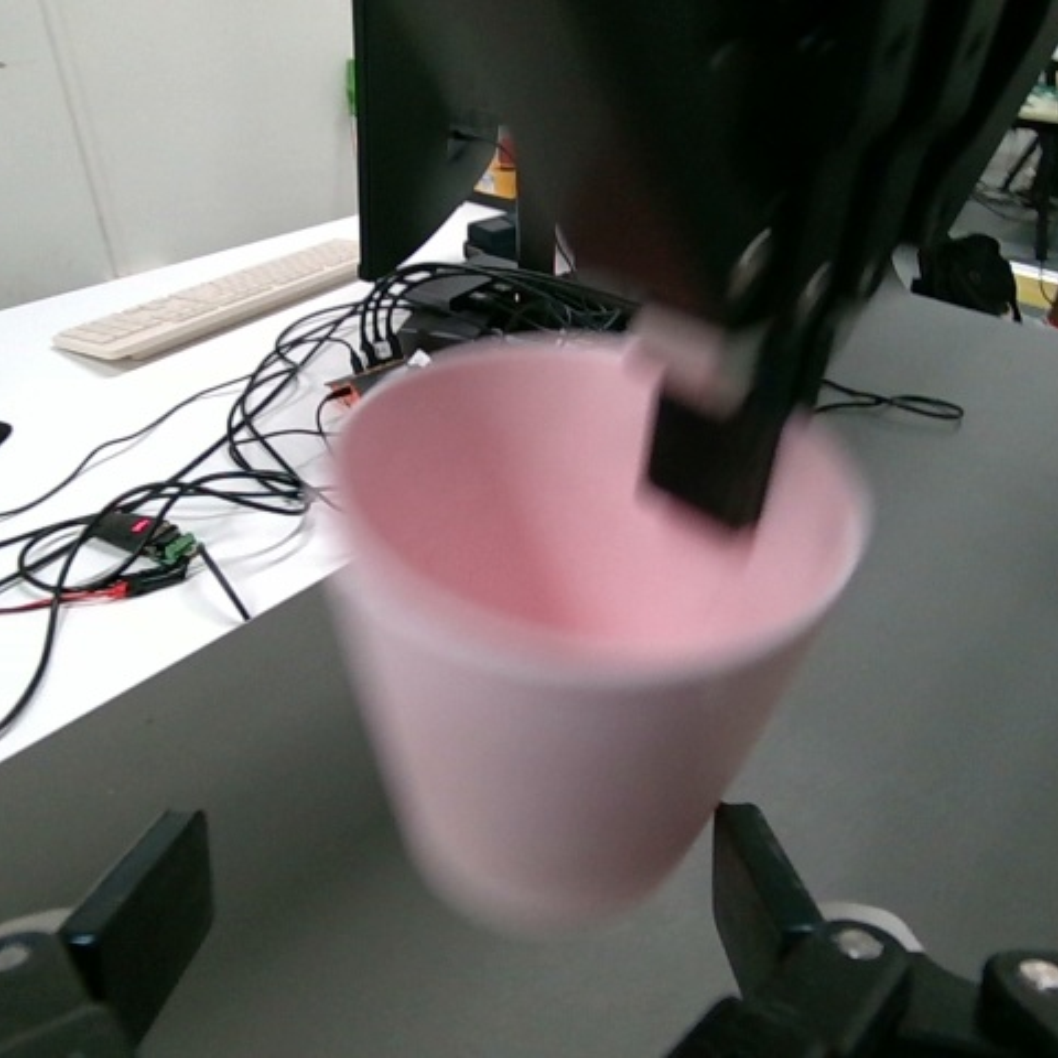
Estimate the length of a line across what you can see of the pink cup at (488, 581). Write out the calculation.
Real size ≈ 8.5 cm
Endpoints: (340, 496), (757, 736)
Size in the image = √((757 − 340)² + (736 − 496)²) = 481 px
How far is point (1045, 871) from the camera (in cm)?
42.7
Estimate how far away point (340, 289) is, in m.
1.095
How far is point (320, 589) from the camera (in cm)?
60.4
